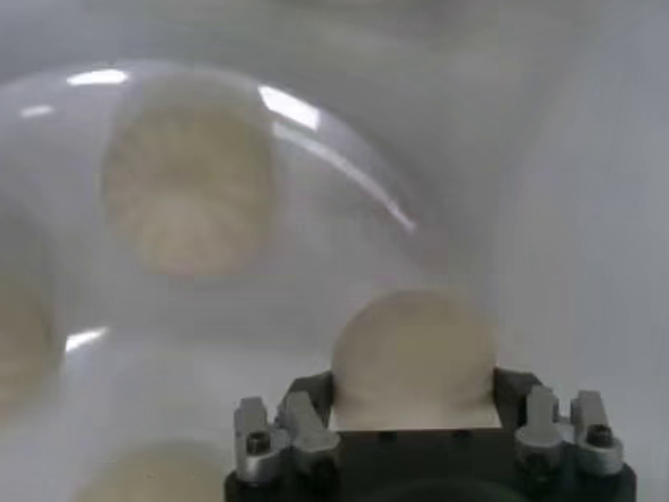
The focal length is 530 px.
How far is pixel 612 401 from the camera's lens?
32.7 centimetres

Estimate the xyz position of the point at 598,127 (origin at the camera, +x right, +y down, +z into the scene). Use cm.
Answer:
(17.5, -8.2, 33.1)

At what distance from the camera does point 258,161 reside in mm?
290

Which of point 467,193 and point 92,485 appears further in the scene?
point 467,193

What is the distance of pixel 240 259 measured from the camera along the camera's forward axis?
0.294 m

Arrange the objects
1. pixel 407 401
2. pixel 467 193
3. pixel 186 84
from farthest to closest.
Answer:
pixel 467 193
pixel 186 84
pixel 407 401

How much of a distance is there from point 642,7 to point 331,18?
0.216m

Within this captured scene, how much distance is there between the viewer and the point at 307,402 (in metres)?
0.184

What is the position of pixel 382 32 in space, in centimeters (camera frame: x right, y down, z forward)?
(2.9, -12.9, 31.3)

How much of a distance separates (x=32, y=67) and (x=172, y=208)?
0.098m

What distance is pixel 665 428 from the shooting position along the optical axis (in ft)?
1.088

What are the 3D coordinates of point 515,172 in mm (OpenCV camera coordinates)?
(115, -50, 322)

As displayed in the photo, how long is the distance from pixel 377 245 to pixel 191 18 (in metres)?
0.159

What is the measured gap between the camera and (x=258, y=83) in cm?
30.1

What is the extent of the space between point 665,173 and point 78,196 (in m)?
0.360

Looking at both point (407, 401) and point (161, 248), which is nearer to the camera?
point (407, 401)

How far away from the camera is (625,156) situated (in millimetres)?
334

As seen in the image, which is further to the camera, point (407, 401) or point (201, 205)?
point (201, 205)

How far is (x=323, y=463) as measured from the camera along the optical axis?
146mm

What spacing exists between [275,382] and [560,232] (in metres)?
0.200

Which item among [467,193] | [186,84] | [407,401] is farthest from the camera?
[467,193]

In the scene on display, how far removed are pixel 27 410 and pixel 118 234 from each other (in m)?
0.098

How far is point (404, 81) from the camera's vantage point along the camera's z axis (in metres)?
0.314
